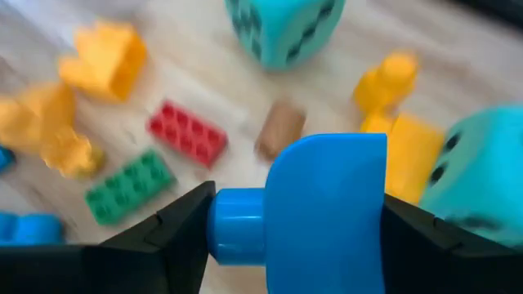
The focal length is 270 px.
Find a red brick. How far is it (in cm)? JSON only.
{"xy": [186, 132], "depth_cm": 22.4}
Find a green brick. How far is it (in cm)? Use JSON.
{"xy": [129, 186], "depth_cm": 21.2}
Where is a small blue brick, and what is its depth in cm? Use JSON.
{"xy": [315, 207], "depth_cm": 8.1}
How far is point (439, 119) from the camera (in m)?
0.25
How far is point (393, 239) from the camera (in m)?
0.08
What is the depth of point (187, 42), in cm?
28.1
